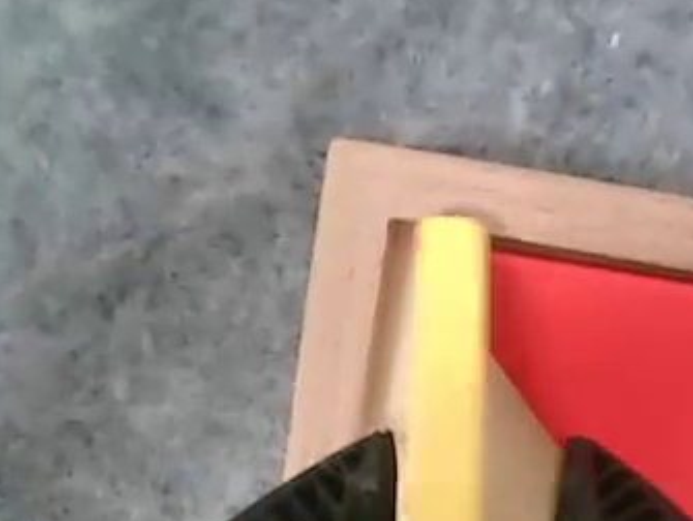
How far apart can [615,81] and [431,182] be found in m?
0.032

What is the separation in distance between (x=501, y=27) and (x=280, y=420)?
71mm

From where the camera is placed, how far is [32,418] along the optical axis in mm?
167

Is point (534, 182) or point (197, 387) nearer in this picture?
point (534, 182)

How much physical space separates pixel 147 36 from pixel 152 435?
6.5 centimetres

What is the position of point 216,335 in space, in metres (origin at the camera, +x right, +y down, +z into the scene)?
(-0.021, 0.012, 0.155)

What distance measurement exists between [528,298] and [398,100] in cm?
3.6

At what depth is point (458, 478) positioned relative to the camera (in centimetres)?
12.0

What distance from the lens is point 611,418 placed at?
0.436 feet

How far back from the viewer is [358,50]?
0.143 metres

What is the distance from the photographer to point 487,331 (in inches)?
5.00

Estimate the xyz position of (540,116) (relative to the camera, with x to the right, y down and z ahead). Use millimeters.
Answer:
(29, -21, 139)

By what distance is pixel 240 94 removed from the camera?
0.148m

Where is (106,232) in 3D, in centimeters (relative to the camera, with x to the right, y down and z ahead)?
(-3.9, -0.4, 15.8)

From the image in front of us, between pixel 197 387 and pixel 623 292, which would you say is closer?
pixel 623 292

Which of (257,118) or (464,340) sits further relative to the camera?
(257,118)

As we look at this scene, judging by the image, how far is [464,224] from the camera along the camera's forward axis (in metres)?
0.128

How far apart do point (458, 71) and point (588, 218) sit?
1.18 inches

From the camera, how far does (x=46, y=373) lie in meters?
0.165

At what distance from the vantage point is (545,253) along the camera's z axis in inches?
5.25

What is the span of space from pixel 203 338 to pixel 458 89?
0.188ft
